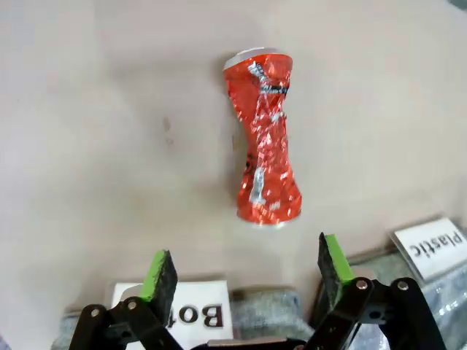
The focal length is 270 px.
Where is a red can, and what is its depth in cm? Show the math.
Position in the image: (264, 138)
Edge pixels: (256, 48), (268, 224)
Apparent size = sqrt((268 - 256)^2 + (224 - 48)^2) = 176 px
Physical size: about 12.6 cm
Depth = focal length * physical size / apparent size = 270 * 12.6 / 176 = 19.3 cm
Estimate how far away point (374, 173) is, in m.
0.26
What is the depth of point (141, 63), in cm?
18.9
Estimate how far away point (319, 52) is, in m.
0.21
